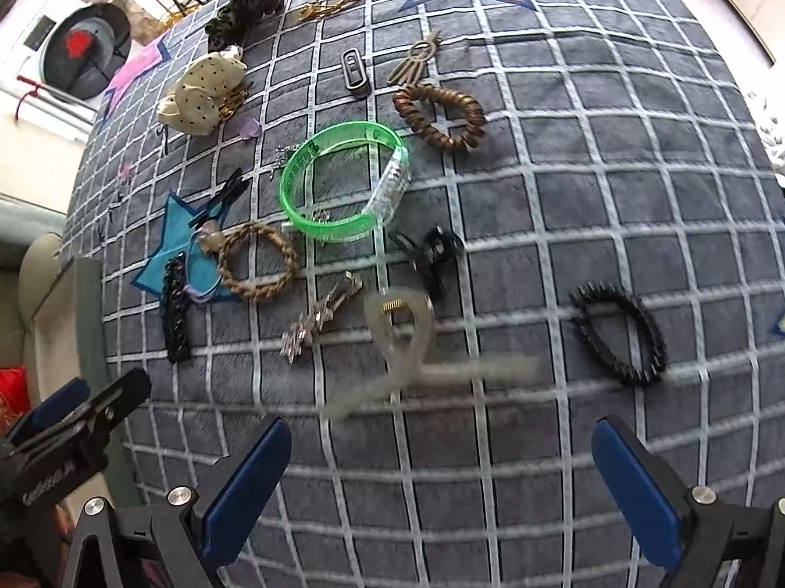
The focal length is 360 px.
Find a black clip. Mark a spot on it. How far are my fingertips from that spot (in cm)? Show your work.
Where the fingertips would meet: at (443, 416), depth ~ 12.9 cm
Black clip: at (441, 244), depth ~ 17.1 cm
Forward = object depth - fingertip depth = 17.1 - 12.9 = 4.2 cm
Right of the fingertips ~ 0.0 cm
Down from the fingertips ~ -7.2 cm
Distance = sqrt(forward**2 + right**2 + down**2) = sqrt(4.2**2 + 0.0**2 + (-7.2)**2) = 8.3 cm
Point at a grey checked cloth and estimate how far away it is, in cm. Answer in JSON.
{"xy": [438, 533], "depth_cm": 17.5}
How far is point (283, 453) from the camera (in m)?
0.10
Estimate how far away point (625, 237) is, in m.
0.17
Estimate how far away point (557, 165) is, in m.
0.18
